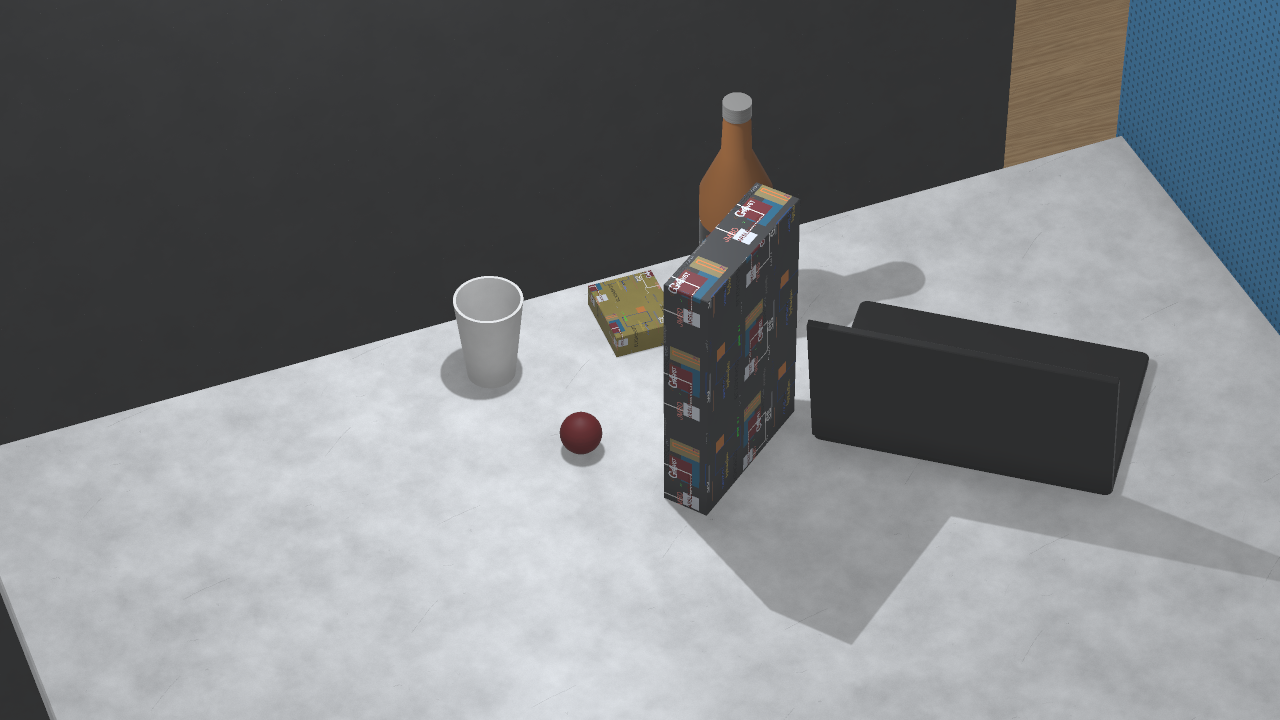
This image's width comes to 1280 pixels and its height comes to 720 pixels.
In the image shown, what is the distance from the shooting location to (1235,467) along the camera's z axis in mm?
3849

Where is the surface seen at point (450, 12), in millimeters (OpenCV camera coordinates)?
(-208, -382, 4145)

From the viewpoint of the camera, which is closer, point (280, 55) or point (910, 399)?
point (910, 399)

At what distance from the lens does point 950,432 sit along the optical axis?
12.479 ft

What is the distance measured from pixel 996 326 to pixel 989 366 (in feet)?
1.00

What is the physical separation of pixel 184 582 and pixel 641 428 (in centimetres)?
50.2

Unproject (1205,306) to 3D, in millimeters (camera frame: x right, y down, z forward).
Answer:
(604, -57, 4029)

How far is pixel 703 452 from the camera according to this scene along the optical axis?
3.74 metres

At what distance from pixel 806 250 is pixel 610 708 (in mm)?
696

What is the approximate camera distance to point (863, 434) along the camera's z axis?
3.85 metres

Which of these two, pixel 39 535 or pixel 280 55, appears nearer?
pixel 39 535

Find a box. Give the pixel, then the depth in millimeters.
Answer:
[629,312], 3985 millimeters

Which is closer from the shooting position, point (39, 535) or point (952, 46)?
point (39, 535)

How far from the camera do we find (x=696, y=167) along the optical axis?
174.84 inches

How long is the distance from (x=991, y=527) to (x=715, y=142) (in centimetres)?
81.0

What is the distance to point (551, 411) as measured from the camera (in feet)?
12.85

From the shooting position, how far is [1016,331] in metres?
3.98

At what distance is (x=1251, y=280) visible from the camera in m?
4.02

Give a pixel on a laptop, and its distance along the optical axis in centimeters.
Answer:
[975, 395], 373.8 centimeters
